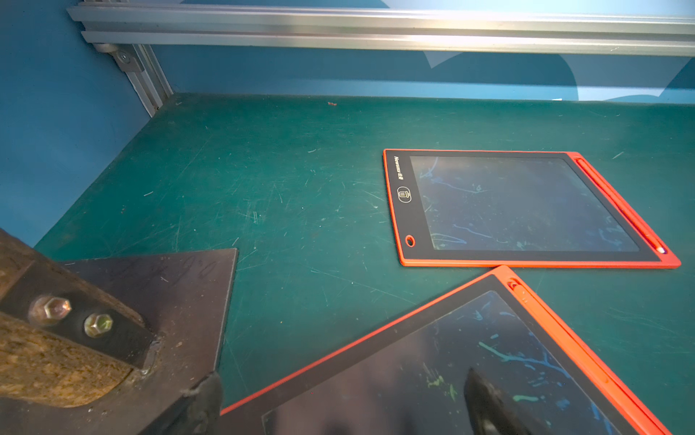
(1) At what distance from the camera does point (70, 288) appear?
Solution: 10.5 centimetres
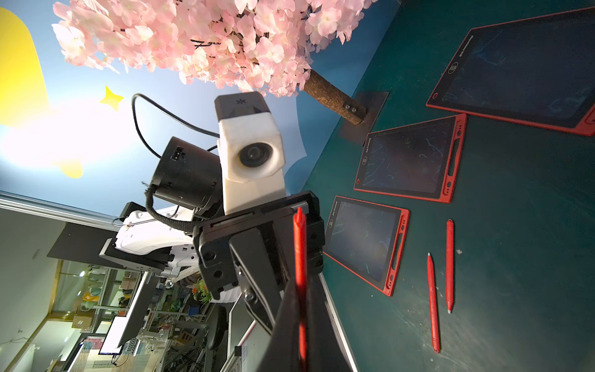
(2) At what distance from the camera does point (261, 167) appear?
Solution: 12.7 centimetres
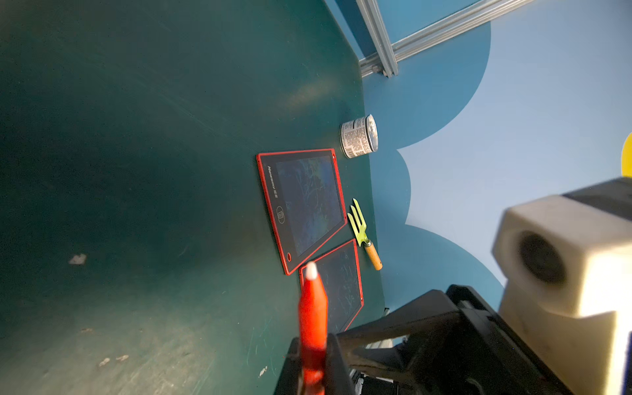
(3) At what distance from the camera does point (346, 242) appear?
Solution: 44.1 centimetres
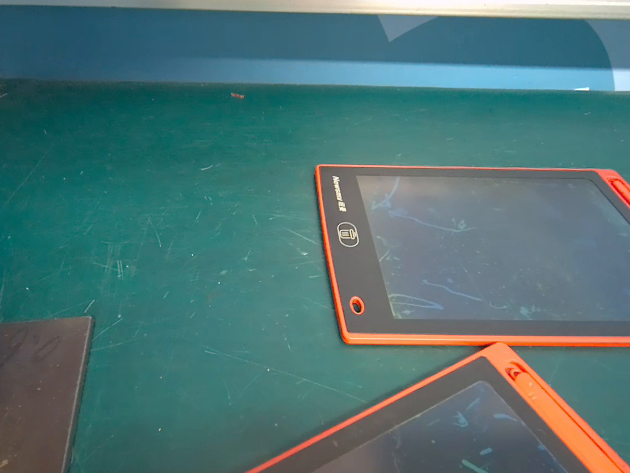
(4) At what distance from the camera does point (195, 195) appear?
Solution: 25.2 centimetres
